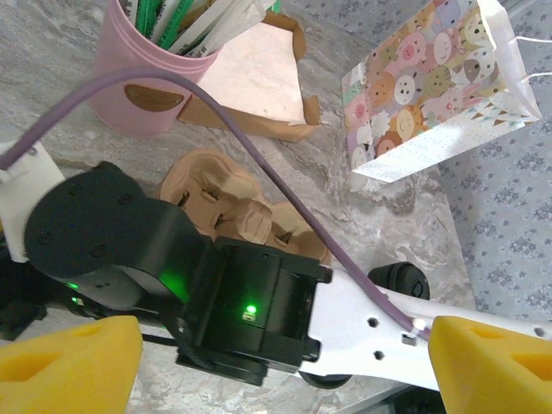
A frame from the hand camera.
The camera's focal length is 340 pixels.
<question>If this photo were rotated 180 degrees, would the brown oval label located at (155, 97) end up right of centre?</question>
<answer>Yes</answer>
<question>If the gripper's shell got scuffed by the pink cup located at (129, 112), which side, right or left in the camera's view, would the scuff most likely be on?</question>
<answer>Left</answer>
